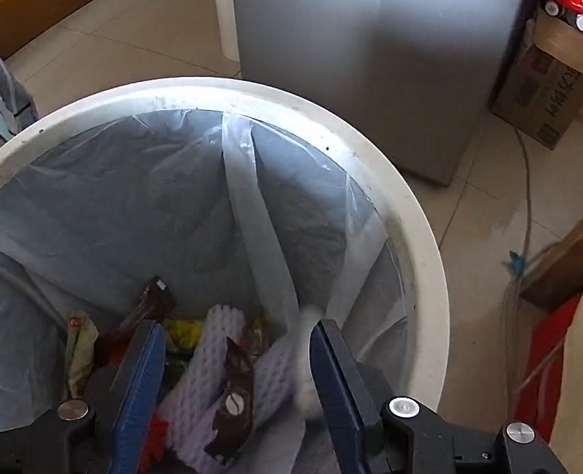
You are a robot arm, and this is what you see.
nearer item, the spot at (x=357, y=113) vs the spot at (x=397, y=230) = the spot at (x=397, y=230)
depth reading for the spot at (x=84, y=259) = 23.7 centimetres
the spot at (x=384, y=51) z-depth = 57.5 centimetres
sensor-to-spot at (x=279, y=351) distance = 27.1 centimetres
